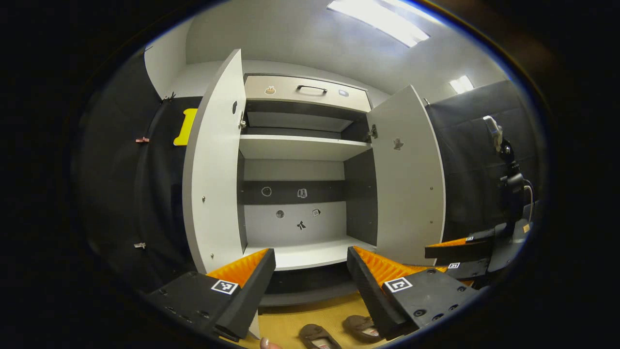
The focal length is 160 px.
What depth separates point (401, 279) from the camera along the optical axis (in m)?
0.063

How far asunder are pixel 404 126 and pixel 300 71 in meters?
2.334

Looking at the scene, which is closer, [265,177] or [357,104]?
[357,104]

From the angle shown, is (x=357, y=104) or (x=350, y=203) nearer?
(x=357, y=104)

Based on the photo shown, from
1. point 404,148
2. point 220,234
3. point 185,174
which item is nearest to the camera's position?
point 185,174

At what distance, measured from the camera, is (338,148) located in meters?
0.571

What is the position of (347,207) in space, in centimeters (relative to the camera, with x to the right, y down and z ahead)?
(18.9, 17.1, 75.1)

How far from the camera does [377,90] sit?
91.26 inches

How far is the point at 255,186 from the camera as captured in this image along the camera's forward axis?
66.8cm

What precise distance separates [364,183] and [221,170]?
52.4cm

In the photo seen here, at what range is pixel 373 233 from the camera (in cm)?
52.6

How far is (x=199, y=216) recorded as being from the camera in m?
0.159

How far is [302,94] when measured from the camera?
50.0 centimetres

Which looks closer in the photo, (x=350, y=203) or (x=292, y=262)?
(x=292, y=262)

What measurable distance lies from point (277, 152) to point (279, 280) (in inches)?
25.17

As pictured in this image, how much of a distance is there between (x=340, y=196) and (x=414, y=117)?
55.5 centimetres

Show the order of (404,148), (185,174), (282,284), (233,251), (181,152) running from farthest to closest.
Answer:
(181,152) > (282,284) > (404,148) > (233,251) > (185,174)

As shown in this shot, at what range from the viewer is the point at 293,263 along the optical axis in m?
0.427

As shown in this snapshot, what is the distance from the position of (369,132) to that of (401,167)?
0.735ft

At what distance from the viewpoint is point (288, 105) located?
1.694ft

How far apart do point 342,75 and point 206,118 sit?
111.36 inches

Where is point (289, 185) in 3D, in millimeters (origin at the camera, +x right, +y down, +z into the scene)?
(-94, 40, 714)

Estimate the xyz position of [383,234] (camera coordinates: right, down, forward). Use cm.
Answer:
(25.3, 21.9, 45.3)
